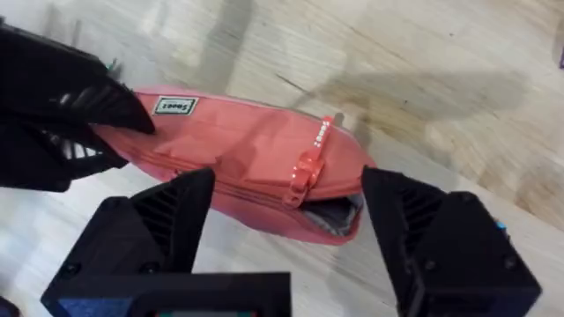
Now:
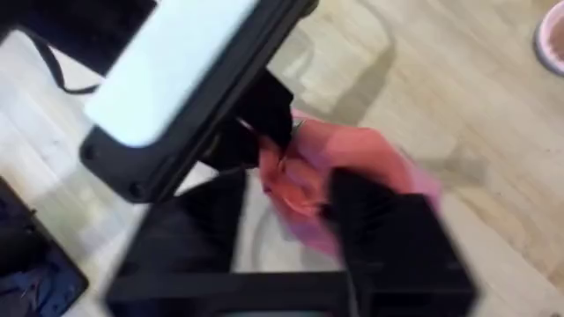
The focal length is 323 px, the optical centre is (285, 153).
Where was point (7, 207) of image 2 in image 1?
out of view
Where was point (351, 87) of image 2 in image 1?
[211, 22]
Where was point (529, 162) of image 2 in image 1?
[432, 54]
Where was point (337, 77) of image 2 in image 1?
[193, 14]
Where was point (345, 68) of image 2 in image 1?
[197, 0]
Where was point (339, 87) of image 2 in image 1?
[198, 26]
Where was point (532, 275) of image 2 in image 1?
[460, 182]
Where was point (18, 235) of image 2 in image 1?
out of view
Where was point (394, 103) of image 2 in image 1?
[264, 27]
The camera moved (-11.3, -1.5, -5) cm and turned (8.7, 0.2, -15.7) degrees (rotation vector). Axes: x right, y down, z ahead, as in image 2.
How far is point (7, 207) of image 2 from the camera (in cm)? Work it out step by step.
Same point in image 1: out of view, so can't triangulate
Estimated depth ≈ 41.5 cm
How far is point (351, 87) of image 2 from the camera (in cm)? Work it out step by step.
Same point in image 1: (211, 22)
Lens distortion: small
Corrected for the turn = (211, 22) rotated by (-8.7, -0.2, 15.7) degrees = (243, 61)
Disparity in x = 243 − 351 = -108 px
Pixels from centre = 243 − 285 = -42 px
Depth = (focal length × move right − pixels from centre × move ahead) ÷ disparity = (323 × (-11.3) − (-42) × (-5)) ÷ (-108) = (-3649.9 − 210) ÷ (-108) = -3859.9 ÷ (-108) = 35.7 cm
